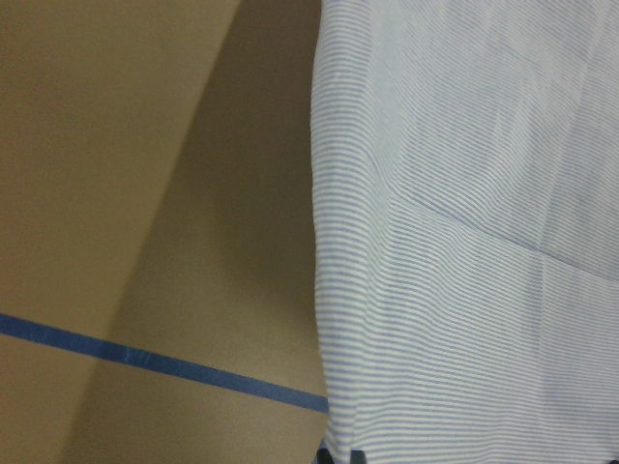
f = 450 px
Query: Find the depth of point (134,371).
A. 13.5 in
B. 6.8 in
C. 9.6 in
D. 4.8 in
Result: C
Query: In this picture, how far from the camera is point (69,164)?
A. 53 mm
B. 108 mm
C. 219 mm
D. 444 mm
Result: C
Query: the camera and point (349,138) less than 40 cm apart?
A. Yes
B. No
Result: A
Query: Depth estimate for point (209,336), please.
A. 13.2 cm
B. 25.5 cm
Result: B
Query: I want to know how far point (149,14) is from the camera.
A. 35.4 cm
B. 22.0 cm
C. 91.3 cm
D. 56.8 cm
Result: B
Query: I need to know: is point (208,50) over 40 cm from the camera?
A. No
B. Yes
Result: A
